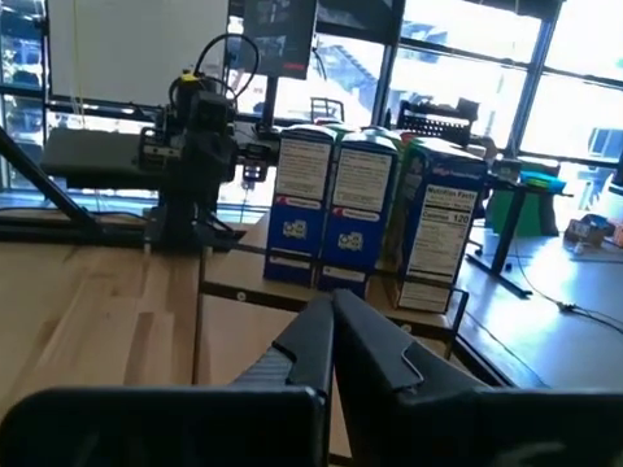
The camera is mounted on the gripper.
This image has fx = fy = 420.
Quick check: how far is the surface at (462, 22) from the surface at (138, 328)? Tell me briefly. 414 cm or so.
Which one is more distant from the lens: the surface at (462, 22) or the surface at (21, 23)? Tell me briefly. The surface at (462, 22) is farther.
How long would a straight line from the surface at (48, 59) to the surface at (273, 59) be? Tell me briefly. roughly 248 cm
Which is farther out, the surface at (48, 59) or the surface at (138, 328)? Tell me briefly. It would be the surface at (48, 59).
